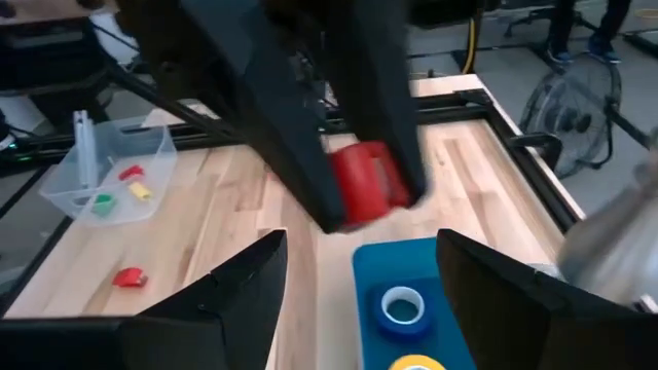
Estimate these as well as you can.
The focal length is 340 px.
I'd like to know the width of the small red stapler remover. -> 0.6 inches.
